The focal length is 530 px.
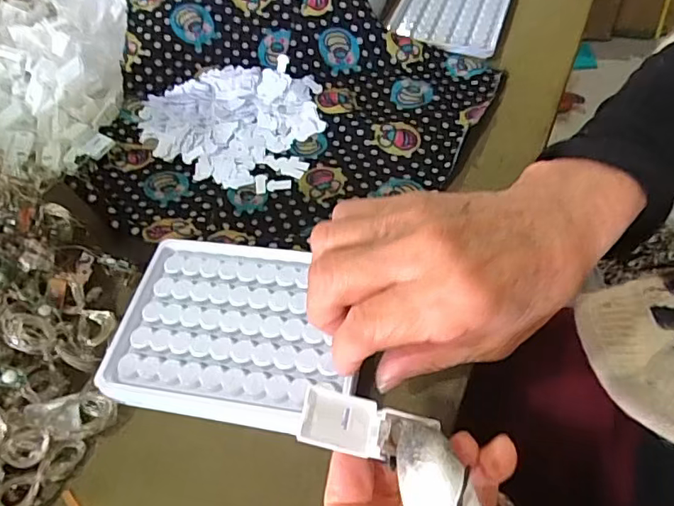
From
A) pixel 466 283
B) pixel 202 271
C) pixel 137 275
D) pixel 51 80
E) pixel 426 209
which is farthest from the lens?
pixel 51 80

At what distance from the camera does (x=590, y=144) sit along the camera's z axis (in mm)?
255

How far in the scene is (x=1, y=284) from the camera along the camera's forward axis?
12.30 inches

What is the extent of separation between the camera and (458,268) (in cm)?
20.6

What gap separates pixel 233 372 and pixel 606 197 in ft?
0.645

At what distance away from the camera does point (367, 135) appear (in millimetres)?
387

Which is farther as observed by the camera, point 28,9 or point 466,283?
point 28,9

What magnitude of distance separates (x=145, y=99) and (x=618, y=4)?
5.319 ft

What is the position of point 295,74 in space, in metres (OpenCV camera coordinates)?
(-0.033, -0.141, 0.418)

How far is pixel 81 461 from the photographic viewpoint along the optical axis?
10.88 inches

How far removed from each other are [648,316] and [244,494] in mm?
299

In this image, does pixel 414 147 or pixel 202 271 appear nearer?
pixel 202 271

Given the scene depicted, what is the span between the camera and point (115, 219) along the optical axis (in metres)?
0.350

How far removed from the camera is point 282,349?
0.275 m

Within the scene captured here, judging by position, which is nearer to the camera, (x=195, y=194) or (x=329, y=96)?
(x=195, y=194)

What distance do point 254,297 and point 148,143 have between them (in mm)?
186

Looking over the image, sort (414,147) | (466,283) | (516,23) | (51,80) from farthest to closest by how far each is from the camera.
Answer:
1. (516,23)
2. (51,80)
3. (414,147)
4. (466,283)

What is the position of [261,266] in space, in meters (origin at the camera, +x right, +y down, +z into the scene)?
(-0.044, 0.008, 0.309)

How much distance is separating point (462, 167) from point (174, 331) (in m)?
0.219

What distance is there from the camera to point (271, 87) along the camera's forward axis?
0.414m

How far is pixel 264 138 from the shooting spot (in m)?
0.398

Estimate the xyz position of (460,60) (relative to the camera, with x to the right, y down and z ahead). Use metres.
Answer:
(0.101, -0.157, 0.432)

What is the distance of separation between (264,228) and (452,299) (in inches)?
7.01
